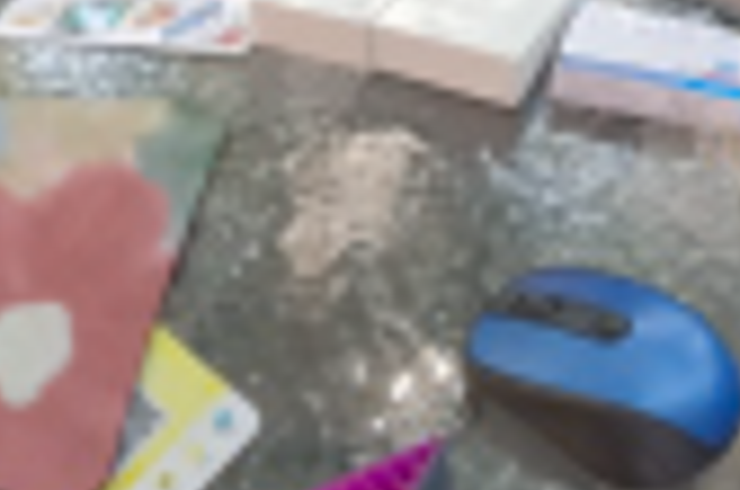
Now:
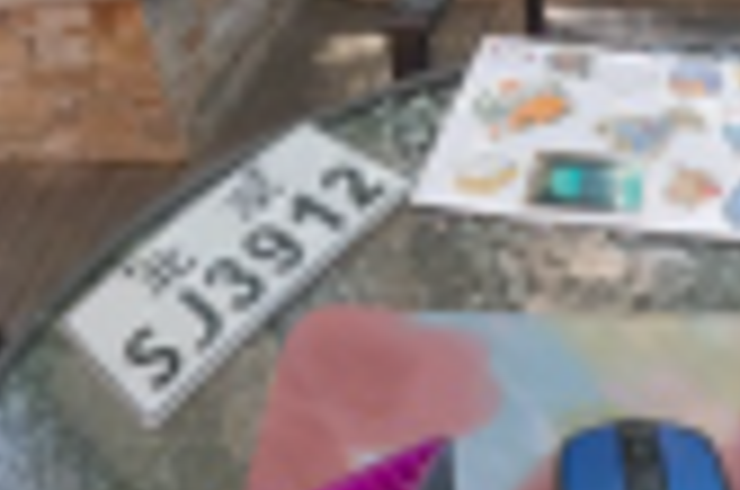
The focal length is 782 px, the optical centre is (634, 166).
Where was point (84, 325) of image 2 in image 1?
out of view
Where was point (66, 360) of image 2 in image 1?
out of view
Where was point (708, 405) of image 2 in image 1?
[58, 160]
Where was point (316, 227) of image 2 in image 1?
out of view
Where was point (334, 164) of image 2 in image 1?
out of view
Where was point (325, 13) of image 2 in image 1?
out of view
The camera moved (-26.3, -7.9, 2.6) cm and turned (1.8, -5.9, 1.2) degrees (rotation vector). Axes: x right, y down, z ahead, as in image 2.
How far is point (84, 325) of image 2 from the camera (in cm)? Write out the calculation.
Match in image 1: out of view, so can't triangulate
Depth ~ 28.5 cm
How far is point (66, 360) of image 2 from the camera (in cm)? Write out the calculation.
Match in image 1: out of view, so can't triangulate
Depth ~ 26.9 cm
